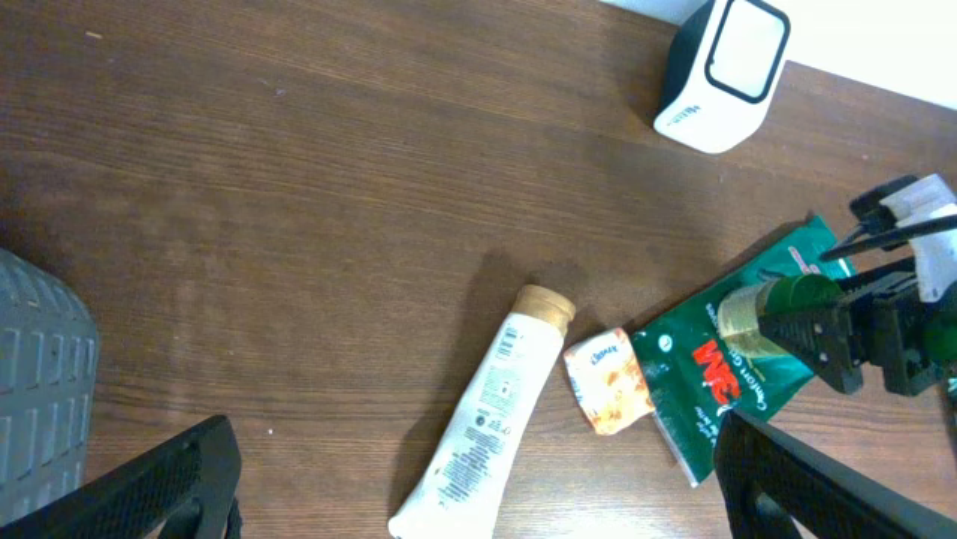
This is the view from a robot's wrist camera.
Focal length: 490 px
[request] Along the gripper's axis, how far is the tan cap ahead of the jaws, in millimeters? Just the number.
[reply] 251
[request] Are my fingertips within 100 millimetres of the grey perforated basket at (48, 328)?
[reply] nope
[request] If you want to line up with the tan cap, is it a left or a right move?
[reply] right
